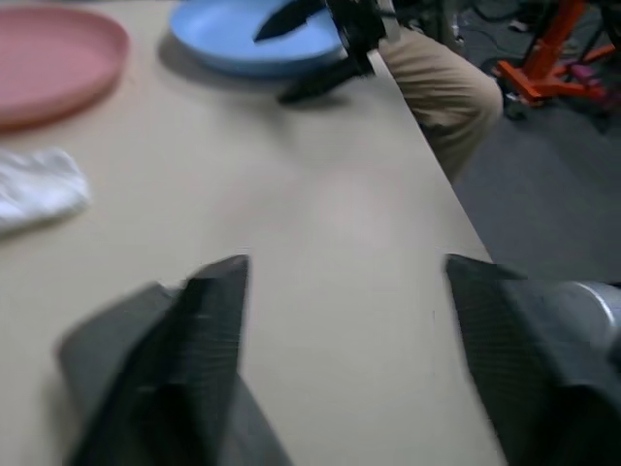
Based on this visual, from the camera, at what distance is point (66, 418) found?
171 mm

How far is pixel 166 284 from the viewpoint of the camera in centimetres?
21.6

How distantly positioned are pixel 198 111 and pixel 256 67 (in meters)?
0.074

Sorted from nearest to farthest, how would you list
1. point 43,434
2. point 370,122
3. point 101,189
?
point 43,434 < point 101,189 < point 370,122

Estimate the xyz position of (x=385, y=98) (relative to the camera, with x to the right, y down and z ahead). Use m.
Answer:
(0.071, -0.129, 0.362)

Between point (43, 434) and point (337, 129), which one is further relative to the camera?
point (337, 129)

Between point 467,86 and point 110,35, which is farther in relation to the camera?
point 467,86

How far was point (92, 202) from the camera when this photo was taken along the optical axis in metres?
0.254

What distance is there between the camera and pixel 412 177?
11.54 inches

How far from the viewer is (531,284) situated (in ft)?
0.245

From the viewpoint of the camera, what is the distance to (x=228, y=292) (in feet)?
0.275

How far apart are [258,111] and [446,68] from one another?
1.921ft

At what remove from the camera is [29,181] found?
24.4 centimetres

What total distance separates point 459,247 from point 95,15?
1.377 ft

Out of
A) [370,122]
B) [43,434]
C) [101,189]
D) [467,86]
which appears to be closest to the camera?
[43,434]

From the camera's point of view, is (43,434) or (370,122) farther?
(370,122)

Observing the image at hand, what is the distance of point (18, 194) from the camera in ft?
0.768

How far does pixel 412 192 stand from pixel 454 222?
0.123ft

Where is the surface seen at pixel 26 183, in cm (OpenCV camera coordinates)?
(-18.1, -3.2, 24.2)

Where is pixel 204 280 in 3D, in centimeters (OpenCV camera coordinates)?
(-2.1, 0.9, 7.7)

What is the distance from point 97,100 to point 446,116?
2.216 ft

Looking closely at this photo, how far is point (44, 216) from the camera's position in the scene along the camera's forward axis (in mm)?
235

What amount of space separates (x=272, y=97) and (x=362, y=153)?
0.346 ft
